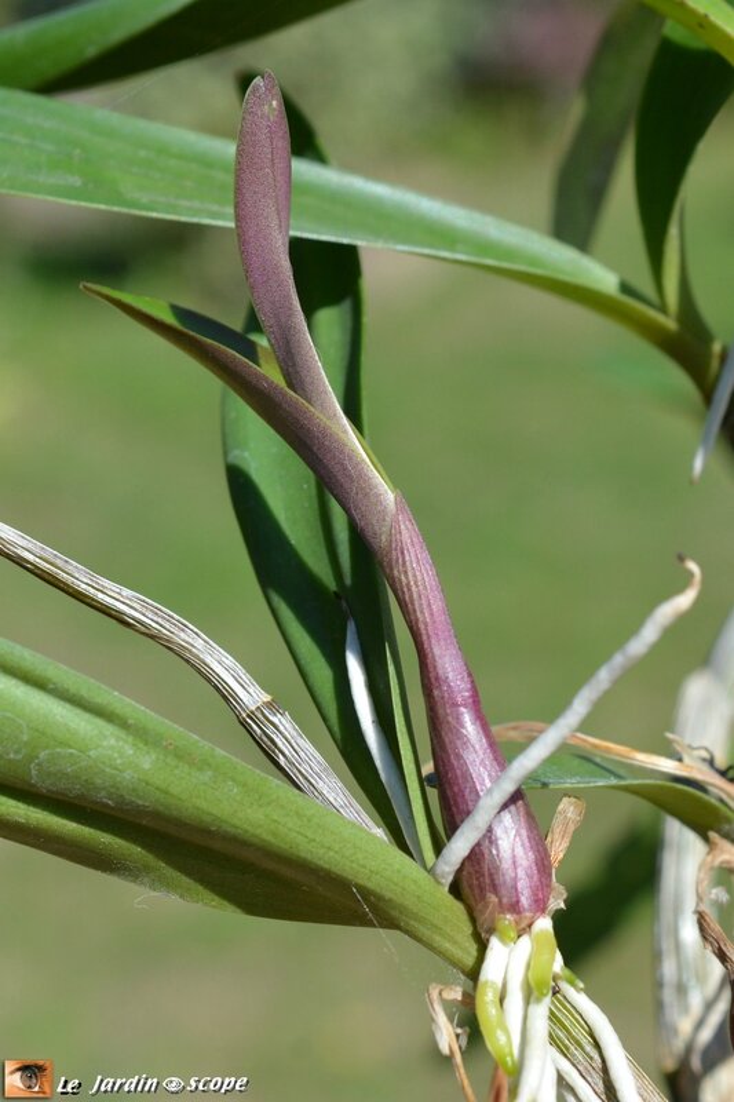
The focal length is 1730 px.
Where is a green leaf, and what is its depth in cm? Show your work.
Position in the image: (322, 533)
Edges: (289, 104), (427, 864)
Size in pixels = √((427 - 289)² + (864 - 104)²) = 772 px
Actual size ≈ 11.1 cm
Depth = focal length × actual size / size in pixels = 1730 × 11.1 / 772 = 24.9 cm
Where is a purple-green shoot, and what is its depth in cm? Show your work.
Position in the image: (394, 548)
Edges: (249, 94), (525, 927)
Size in pixels = √((525 - 249)² + (927 - 94)²) = 878 px
Actual size ≈ 10.7 cm
Depth = focal length × actual size / size in pixels = 1730 × 10.7 / 878 = 21.1 cm
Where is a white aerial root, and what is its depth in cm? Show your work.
Position in the image: (563, 728)
Edges: (431, 874), (698, 568)
Size in pixels = √((698 - 431)² + (874 - 568)²) = 406 px
Actual size ≈ 4.9 cm
Depth = focal length × actual size / size in pixels = 1730 × 4.9 / 406 = 20.9 cm
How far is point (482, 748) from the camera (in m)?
0.214
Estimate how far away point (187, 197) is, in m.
0.267
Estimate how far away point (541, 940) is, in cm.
21.1
